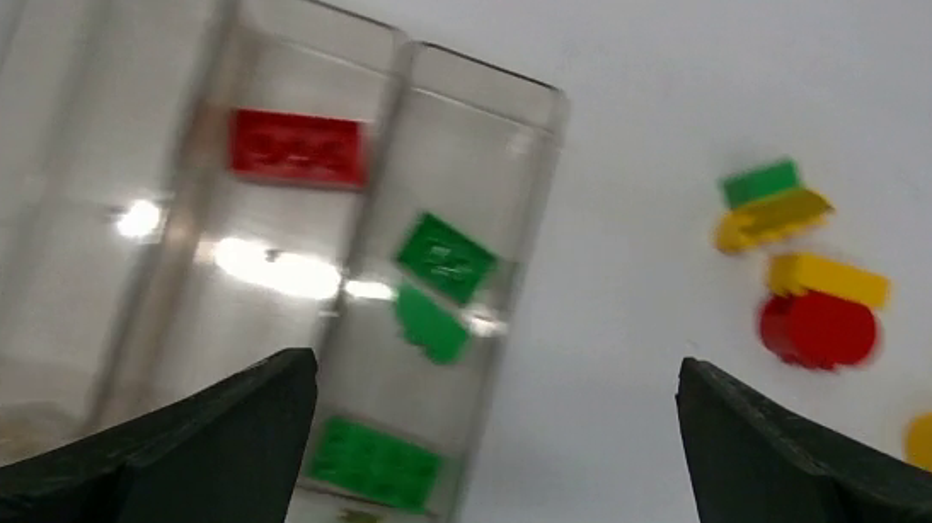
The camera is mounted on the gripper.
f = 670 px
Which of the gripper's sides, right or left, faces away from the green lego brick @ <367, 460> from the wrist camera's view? right
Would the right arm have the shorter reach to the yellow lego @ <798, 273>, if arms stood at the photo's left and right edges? yes
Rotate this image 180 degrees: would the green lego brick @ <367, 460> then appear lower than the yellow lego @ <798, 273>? no
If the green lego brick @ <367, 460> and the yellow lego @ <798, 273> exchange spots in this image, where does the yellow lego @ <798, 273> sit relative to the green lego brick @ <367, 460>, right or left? left
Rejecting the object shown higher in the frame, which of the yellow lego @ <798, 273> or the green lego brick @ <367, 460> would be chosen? the green lego brick
